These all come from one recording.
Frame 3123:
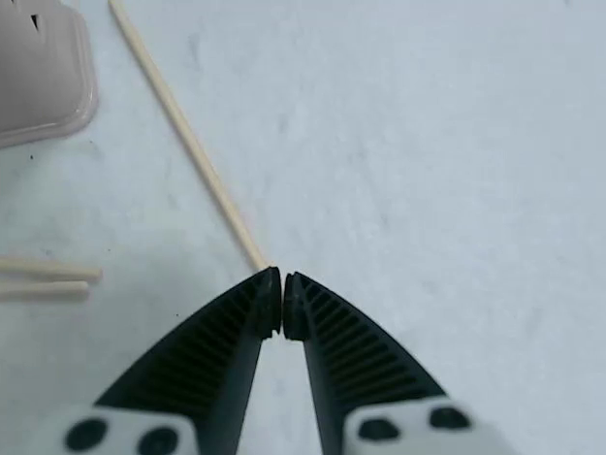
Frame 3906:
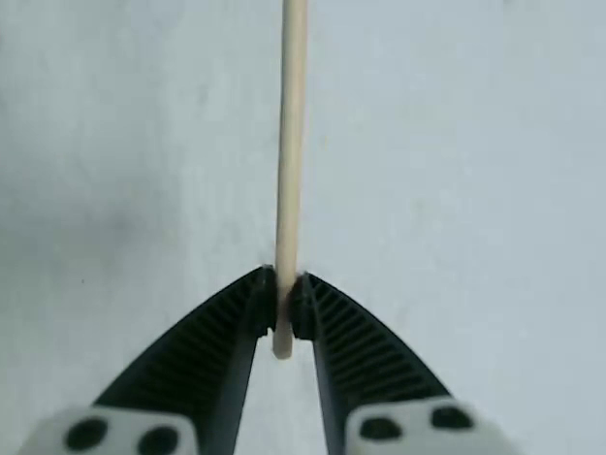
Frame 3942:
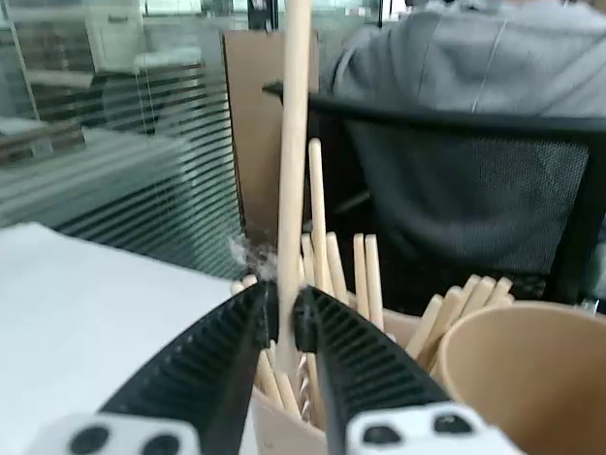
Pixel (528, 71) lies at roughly 0.544 m from the camera.
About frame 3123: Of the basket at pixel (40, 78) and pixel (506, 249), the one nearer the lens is the basket at pixel (40, 78).
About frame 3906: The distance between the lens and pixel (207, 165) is 0.206 m.
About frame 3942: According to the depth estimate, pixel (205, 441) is 0.075 m from the camera.
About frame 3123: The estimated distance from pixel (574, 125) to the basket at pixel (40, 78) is 0.242 m.
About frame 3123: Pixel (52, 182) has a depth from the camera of 0.206 m.
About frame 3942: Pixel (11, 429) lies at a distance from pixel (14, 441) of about 0.014 m.
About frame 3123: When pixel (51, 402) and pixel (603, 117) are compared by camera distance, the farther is pixel (603, 117).
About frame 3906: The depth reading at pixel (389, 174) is 0.221 m.
